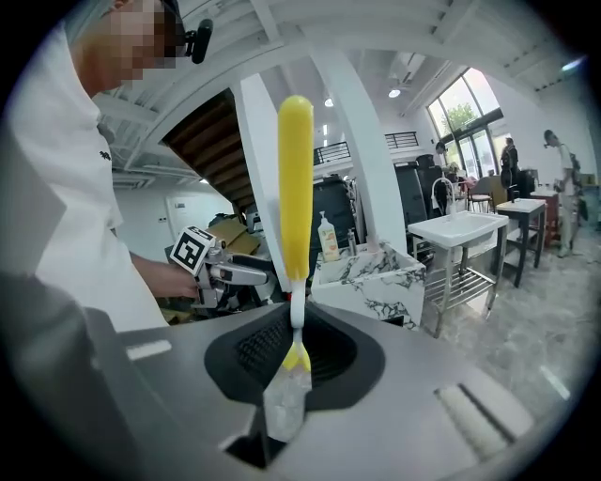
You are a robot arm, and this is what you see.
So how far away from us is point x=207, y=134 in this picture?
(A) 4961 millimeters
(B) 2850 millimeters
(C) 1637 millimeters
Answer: C
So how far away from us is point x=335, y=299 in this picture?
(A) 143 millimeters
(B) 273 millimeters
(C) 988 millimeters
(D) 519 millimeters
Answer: D
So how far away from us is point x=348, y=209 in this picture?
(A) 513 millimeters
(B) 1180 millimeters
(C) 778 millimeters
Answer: B
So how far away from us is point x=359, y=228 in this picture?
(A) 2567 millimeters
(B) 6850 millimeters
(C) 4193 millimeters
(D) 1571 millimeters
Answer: D
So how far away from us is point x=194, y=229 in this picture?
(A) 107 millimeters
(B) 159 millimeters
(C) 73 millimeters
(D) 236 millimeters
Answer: D
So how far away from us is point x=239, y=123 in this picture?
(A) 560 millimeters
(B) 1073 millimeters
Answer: B
